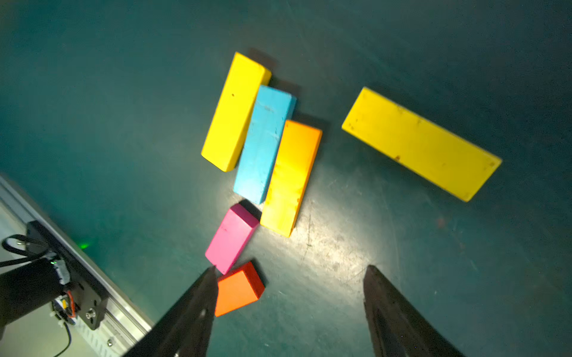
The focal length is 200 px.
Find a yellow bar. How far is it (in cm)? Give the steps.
Position in the image: (300, 136)
Opposite edges: (274, 231), (304, 125)
Size in the image = sqrt((304 - 274)^2 + (231 - 125)^2) = 110 px
True size: about 8.4 cm
Depth = focal length * true size / size in the image = 200 * 8.4 / 110 = 15.3 cm
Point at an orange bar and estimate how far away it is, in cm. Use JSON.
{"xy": [241, 286], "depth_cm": 19.0}
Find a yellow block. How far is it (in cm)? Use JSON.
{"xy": [426, 148], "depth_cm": 12.9}
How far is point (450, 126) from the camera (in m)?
0.13
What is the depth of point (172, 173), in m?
0.22
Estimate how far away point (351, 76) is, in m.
0.15
